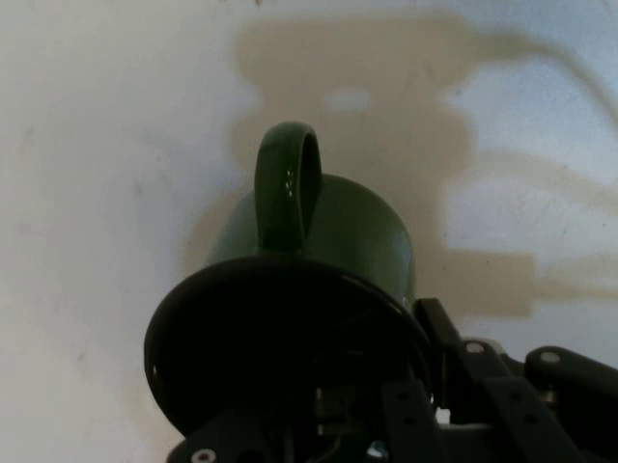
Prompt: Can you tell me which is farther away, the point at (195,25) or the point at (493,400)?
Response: Farther: the point at (195,25)

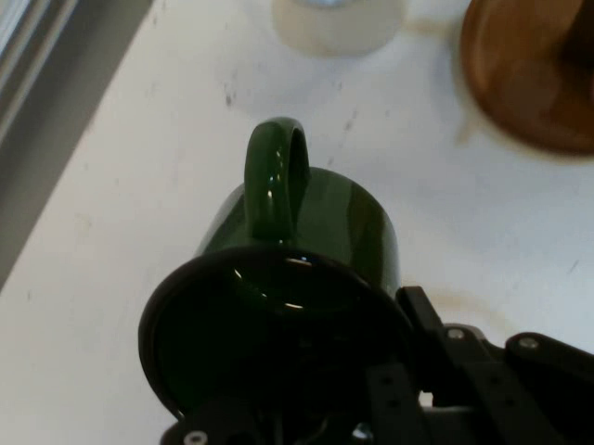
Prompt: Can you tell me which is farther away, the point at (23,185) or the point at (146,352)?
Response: Farther: the point at (23,185)

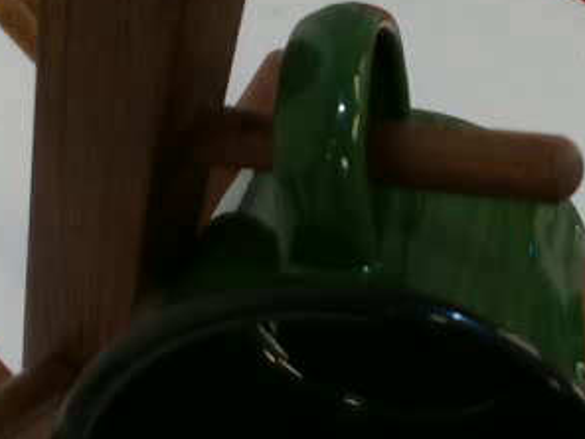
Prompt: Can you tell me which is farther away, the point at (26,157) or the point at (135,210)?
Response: Farther: the point at (26,157)

